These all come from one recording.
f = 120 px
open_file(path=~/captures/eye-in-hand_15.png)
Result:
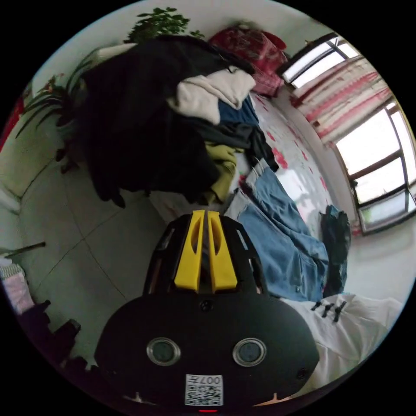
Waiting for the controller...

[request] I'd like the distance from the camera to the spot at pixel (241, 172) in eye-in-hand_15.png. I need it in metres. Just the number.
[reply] 0.435
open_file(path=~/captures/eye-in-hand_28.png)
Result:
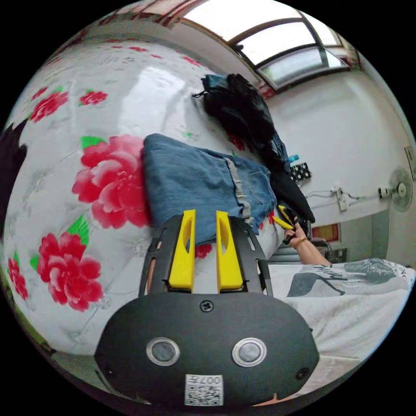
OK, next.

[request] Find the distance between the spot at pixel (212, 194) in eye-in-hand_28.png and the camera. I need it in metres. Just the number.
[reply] 0.318
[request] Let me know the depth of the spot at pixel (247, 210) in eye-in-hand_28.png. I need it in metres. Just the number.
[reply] 0.392
